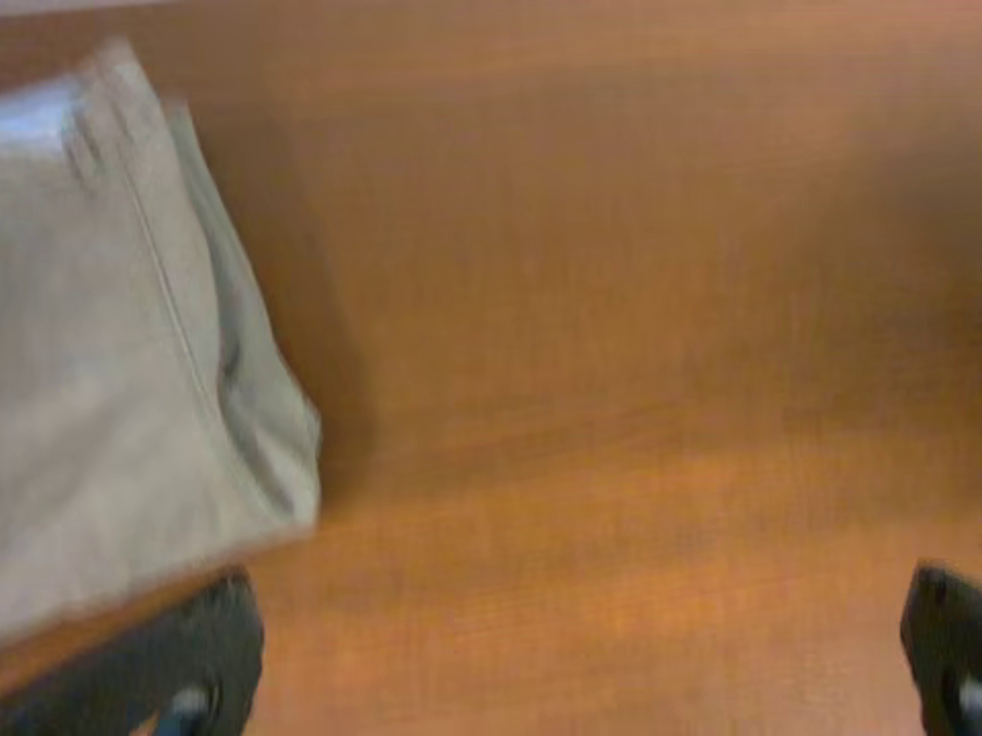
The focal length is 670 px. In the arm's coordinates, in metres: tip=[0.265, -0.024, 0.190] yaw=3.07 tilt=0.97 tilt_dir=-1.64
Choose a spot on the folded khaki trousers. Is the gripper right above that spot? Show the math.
Folded khaki trousers: at (72, 350)
Where the gripper would land: (586, 696)
Gap right in the image ≈ -0.212 m
Gap up in the image ≈ 0.121 m
Image right, in the arm's axes = (cos(yaw), sin(yaw)) = (cos(3.07), sin(3.07)) = (-0.997, 0.072)
Image up, in the arm's axes = (-sin(yaw), cos(yaw)) = (-0.072, -0.997)
Move = gap right * image right + gap up * image up = -0.212 * (-0.997, 0.072) + 0.121 * (-0.072, -0.997) = (0.203, -0.136) m
New position = tip + move = (0.265, -0.024) + (0.203, -0.136) = (0.468, -0.160) m
Distance to move = sqrt(0.203^2 + (-0.136)^2) = 0.244 m
Lined up (within 0.02 m)? 0.244 >= 0.02, so no
